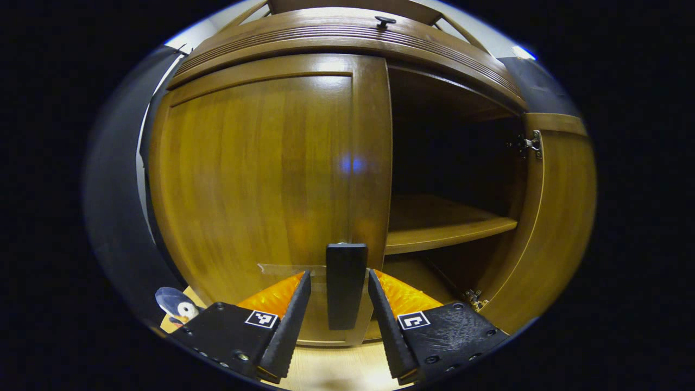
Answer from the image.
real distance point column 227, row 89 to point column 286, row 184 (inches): 4.7
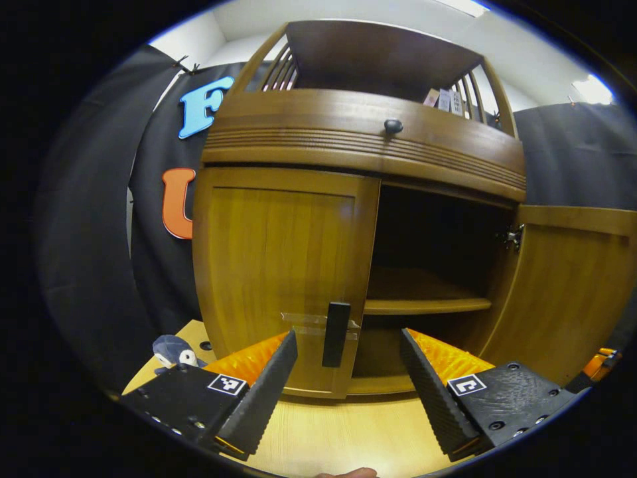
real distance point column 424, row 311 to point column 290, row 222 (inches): 9.6
